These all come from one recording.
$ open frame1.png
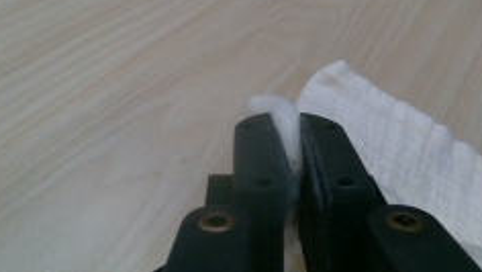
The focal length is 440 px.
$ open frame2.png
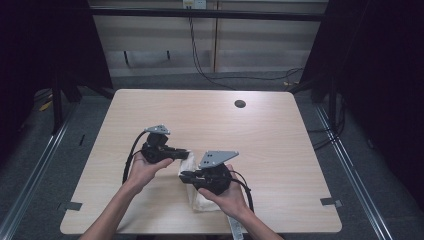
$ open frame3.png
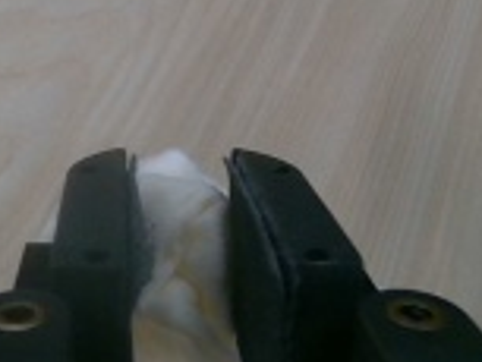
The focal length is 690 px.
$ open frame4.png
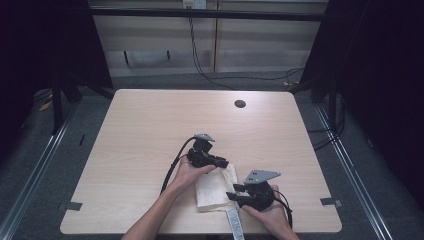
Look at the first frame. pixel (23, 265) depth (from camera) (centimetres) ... 16.3
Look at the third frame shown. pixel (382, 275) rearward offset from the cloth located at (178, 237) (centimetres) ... 8.1
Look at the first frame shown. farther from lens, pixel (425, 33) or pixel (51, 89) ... pixel (425, 33)
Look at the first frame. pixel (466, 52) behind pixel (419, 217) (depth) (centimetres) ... 25.5
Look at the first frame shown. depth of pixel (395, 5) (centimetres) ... 33.1
